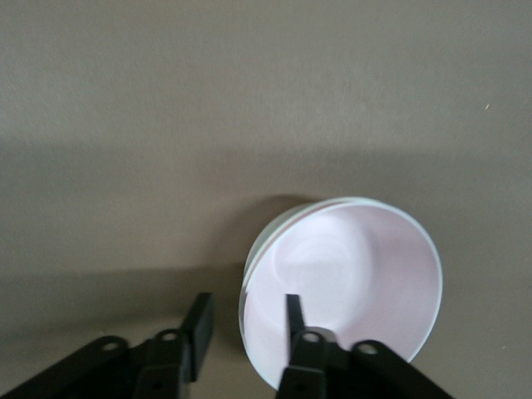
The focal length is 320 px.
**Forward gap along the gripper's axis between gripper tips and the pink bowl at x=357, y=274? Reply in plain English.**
In the pointing direction, the distance still to close between the jaws and the pink bowl at x=357, y=274 is 5.2 cm.

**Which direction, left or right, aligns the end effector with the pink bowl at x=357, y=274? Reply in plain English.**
With the gripper as reference, the pink bowl at x=357, y=274 sits to the right.

